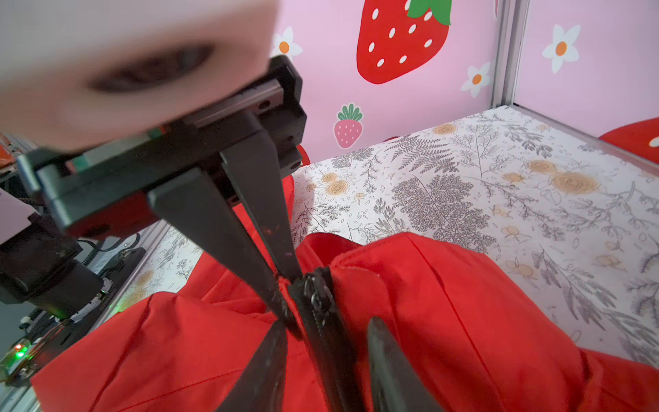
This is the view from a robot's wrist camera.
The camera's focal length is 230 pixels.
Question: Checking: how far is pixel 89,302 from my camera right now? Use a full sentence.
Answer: From where the picture was taken, pixel 89,302 is about 0.332 m away.

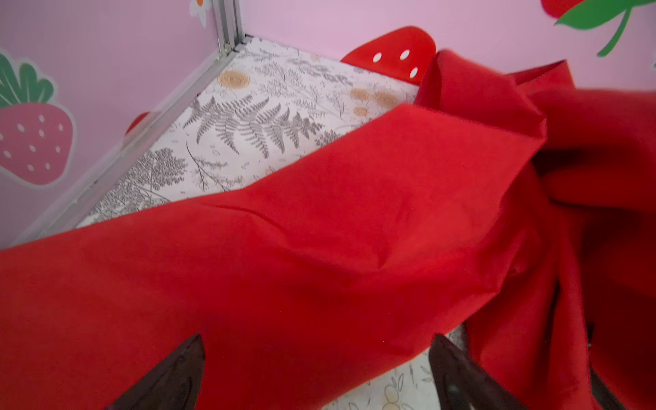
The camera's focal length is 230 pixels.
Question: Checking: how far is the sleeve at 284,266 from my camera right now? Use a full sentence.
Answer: From where the picture was taken, the sleeve at 284,266 is about 0.164 m away.

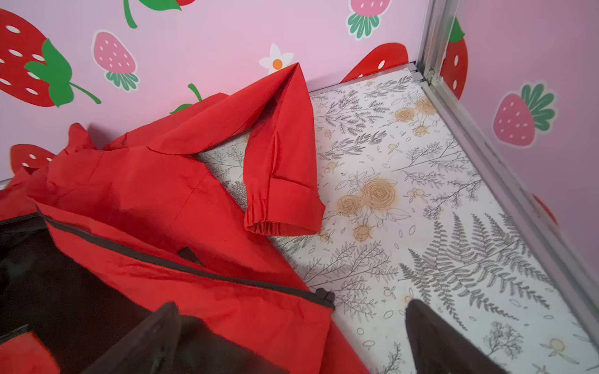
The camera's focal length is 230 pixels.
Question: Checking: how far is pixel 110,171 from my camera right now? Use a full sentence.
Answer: From where the picture was taken, pixel 110,171 is about 0.378 m away.

